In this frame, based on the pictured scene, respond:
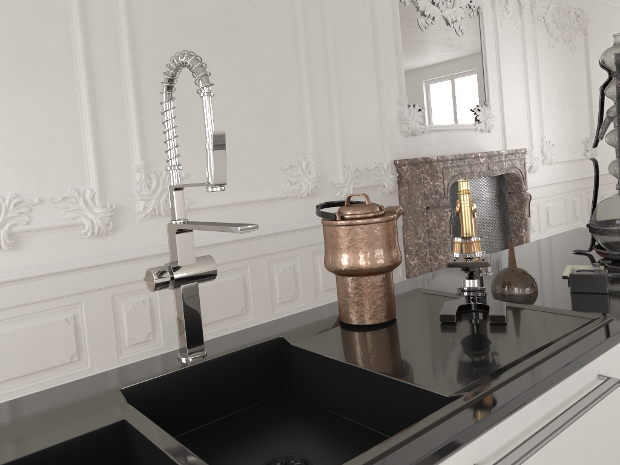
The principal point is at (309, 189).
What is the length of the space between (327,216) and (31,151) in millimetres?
2484

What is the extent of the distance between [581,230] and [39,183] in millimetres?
2790

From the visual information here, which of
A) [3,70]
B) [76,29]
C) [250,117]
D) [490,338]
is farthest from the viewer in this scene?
[250,117]

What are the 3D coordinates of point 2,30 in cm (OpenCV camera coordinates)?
(-170, -88, 296)

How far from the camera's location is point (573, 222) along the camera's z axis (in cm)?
711

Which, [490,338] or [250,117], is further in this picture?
[250,117]

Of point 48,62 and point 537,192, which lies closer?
point 48,62

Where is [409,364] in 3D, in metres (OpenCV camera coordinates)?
(0.17, 0.30, 0.93)

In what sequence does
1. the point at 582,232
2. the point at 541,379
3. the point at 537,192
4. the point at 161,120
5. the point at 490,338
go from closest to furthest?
the point at 541,379
the point at 490,338
the point at 582,232
the point at 161,120
the point at 537,192

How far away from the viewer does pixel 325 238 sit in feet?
3.87

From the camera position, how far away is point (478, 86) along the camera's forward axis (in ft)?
19.1

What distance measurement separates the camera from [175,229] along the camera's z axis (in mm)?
1020

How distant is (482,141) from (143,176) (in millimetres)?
3847

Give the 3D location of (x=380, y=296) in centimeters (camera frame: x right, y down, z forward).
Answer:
(15, 23, 115)

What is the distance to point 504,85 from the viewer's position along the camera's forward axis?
6.16 m

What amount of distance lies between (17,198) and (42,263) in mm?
394

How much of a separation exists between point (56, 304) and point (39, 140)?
3.09ft

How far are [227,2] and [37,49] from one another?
4.48 feet

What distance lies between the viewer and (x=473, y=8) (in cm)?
580

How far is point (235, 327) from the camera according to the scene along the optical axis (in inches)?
151

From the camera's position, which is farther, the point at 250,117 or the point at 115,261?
the point at 250,117

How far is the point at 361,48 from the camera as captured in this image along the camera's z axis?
4715mm

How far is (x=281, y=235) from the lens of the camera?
13.4ft
